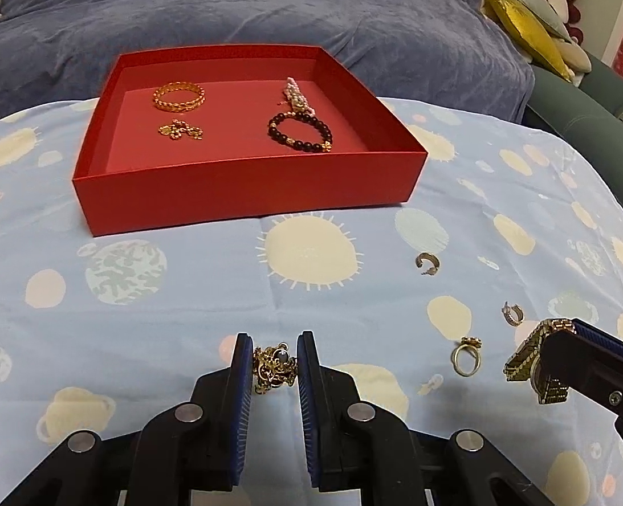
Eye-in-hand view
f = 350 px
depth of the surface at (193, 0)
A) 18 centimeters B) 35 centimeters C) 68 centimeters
C
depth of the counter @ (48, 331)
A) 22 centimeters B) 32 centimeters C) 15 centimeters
C
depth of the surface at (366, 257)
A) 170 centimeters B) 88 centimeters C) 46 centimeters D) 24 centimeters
D
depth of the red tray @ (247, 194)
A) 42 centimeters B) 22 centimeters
B
